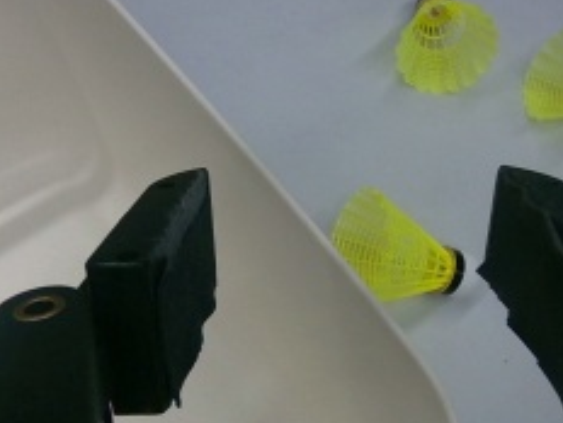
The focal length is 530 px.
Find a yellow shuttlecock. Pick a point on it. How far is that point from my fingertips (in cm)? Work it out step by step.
Where the fingertips would meet: at (362, 238), depth ≈ 11.2 cm
Yellow shuttlecock: at (406, 266), depth ≈ 27.6 cm
Forward = object depth − fingertip depth = 27.6 − 11.2 = 16.4 cm
Right of the fingertips ≈ 3.8 cm
Down from the fingertips ≈ 1.7 cm
Distance = √(forward² + right² + down²) = √(16.4² + 3.8² + 1.7²) = 16.9 cm
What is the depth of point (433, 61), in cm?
37.2
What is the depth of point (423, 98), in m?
0.36
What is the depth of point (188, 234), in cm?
8.8
